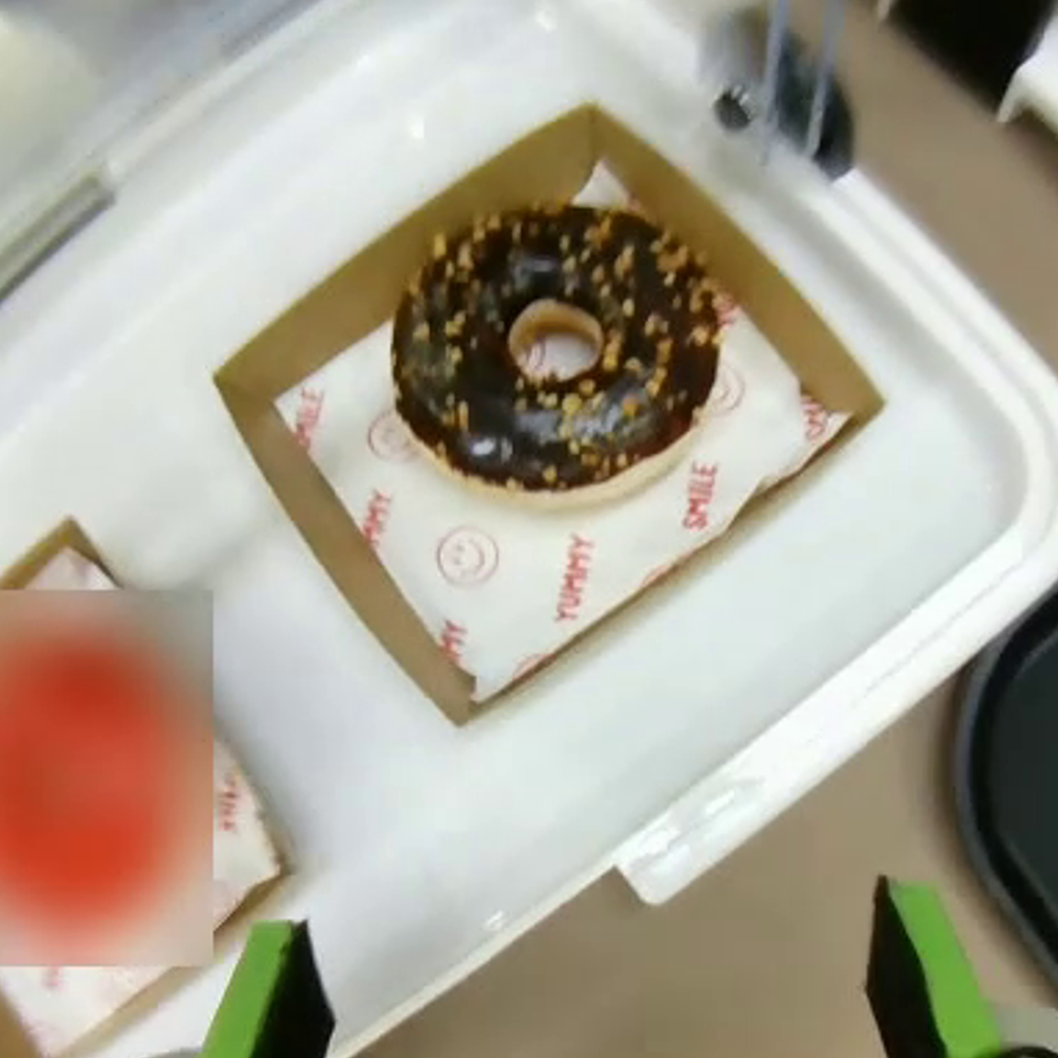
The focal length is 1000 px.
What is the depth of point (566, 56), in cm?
31.4
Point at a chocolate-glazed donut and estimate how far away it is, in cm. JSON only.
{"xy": [522, 275], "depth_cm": 26.7}
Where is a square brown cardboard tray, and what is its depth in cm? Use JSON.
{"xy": [547, 167], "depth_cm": 28.4}
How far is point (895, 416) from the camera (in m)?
0.27
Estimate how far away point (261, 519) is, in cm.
30.8
